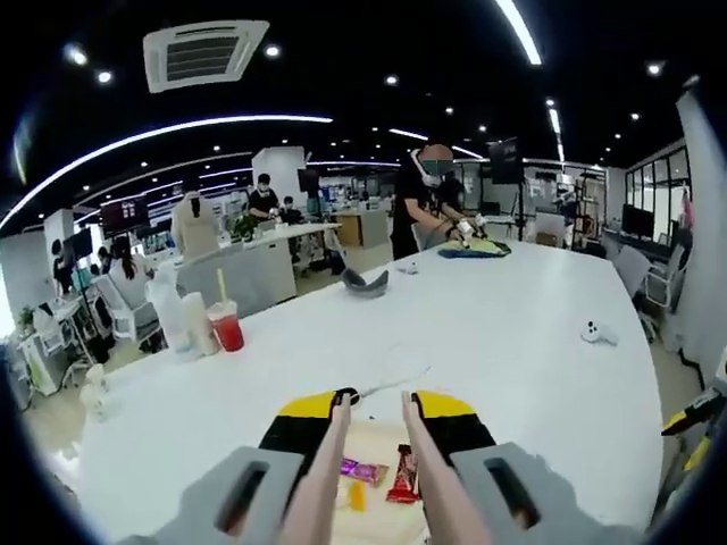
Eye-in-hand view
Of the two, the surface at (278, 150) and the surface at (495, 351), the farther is the surface at (278, 150).
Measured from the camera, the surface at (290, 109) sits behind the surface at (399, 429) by 269 cm.
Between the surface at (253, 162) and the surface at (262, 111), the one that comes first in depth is the surface at (262, 111).
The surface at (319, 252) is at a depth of 439 cm.
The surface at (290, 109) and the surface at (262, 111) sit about 56 cm from each other.
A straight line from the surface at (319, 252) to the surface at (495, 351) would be 415 cm long.
